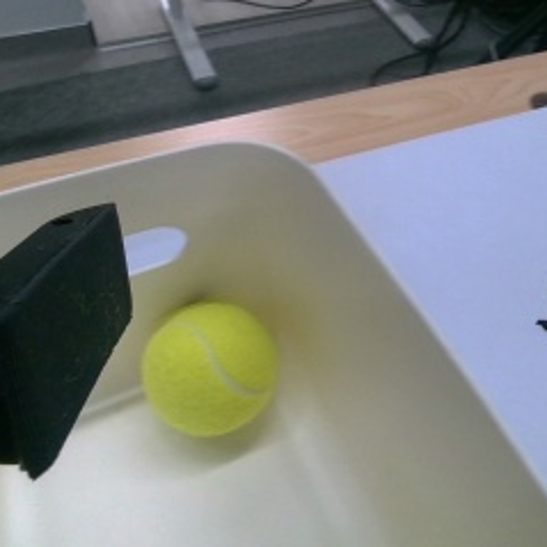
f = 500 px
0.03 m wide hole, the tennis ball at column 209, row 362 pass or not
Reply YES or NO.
NO.
